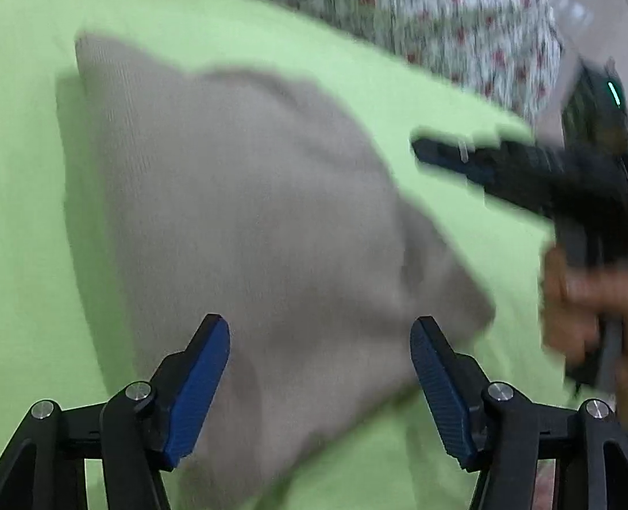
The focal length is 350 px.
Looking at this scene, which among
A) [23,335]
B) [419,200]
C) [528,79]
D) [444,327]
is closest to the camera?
[23,335]

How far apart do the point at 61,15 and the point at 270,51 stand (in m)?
0.268

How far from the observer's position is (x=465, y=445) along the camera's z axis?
0.215ft

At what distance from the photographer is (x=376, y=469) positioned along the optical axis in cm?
17.9

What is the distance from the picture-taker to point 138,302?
0.128 meters

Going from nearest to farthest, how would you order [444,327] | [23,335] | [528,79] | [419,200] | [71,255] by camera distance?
[23,335] < [71,255] < [444,327] < [419,200] < [528,79]

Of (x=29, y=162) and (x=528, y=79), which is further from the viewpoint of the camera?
(x=528, y=79)

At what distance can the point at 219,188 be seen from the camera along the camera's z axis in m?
0.163

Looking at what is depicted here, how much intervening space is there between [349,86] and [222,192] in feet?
1.202

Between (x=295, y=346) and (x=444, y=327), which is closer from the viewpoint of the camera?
(x=295, y=346)

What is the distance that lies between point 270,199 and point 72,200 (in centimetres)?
12.8

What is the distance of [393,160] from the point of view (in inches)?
16.02

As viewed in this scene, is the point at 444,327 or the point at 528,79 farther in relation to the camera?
the point at 528,79

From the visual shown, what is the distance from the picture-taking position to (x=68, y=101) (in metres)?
0.213

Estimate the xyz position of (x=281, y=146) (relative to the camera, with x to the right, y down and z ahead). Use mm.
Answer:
(-21, -67, 212)

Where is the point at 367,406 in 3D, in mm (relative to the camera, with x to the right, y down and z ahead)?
(28, 80, 173)

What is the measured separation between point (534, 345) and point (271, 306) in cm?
31.9

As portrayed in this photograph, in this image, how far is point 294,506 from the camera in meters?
0.147

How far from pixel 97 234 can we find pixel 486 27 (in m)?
0.856

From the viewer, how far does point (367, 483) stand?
0.171 m

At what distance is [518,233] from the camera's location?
45.3cm

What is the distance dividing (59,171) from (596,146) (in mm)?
340

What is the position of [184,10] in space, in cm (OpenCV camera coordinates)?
(-16.5, -30.3, 34.5)
